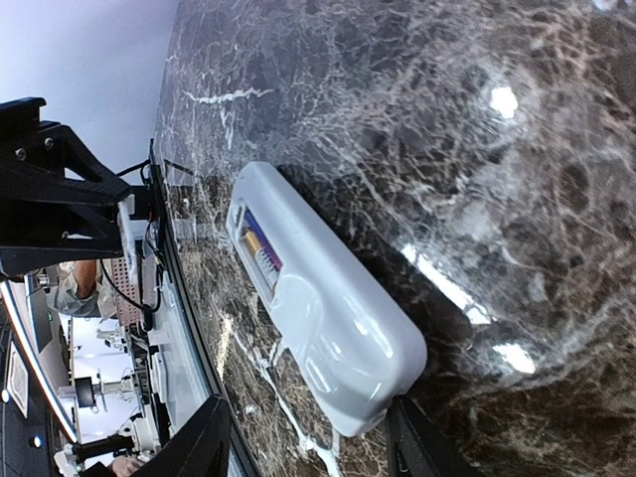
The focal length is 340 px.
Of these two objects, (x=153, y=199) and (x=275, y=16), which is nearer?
(x=275, y=16)

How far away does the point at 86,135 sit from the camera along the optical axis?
616 mm

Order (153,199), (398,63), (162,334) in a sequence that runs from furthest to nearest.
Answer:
(162,334)
(153,199)
(398,63)

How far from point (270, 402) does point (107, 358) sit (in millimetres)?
3880

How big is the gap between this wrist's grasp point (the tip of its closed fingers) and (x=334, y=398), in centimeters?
1.0

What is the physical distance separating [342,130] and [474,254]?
2.80 inches

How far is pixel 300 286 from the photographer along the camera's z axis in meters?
0.116

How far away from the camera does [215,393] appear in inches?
12.09

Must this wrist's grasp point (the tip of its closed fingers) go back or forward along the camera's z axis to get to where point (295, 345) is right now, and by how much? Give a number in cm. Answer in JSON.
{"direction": "forward", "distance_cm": 2.4}

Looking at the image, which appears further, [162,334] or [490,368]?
[162,334]

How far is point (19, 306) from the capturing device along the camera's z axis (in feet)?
9.398

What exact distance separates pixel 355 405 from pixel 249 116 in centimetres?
17.6

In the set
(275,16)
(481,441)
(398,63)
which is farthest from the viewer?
(275,16)

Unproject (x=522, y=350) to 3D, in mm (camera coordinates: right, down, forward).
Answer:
(53, 28, 70)

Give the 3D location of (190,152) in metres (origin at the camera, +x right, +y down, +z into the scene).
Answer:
(-0.126, -0.093, 0.342)

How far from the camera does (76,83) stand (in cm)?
53.8

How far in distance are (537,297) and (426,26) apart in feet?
0.279

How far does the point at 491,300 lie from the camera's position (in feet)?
0.257

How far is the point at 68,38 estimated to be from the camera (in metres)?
0.472

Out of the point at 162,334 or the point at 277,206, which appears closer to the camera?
the point at 277,206

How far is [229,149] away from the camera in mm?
238

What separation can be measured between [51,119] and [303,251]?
29.58 inches

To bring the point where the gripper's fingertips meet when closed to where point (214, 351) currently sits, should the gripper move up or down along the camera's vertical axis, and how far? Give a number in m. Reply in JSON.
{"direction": "down", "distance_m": 0.051}

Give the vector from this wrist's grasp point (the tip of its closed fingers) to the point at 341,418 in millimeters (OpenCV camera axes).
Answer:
(10, 6, 6)

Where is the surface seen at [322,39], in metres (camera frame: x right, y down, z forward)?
(0.006, -0.090, 0.135)

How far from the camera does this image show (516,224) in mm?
72

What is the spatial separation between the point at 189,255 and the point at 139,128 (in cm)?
47.6
